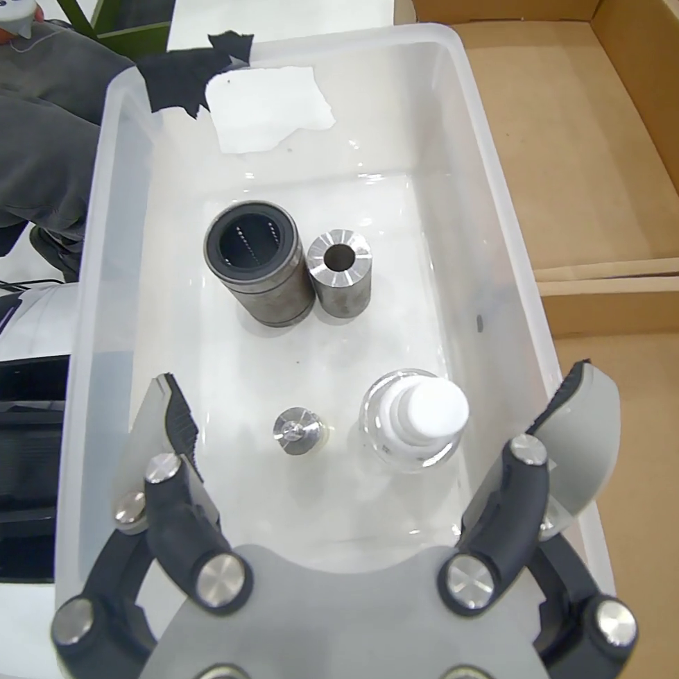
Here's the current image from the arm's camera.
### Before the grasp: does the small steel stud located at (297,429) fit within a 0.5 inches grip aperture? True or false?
False.

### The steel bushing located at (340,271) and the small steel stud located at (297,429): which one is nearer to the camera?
The small steel stud.

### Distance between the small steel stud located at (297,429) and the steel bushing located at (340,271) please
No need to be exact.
4 inches.

